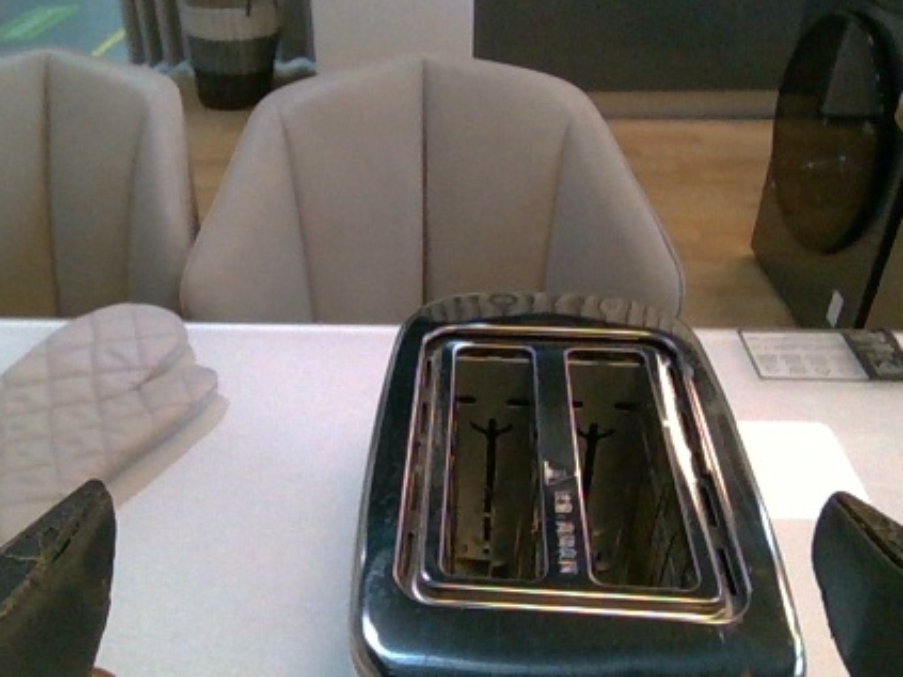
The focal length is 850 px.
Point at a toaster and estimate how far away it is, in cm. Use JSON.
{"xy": [579, 652], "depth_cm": 26.7}
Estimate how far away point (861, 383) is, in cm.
69.4
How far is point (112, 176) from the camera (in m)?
0.940
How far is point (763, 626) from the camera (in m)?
0.273
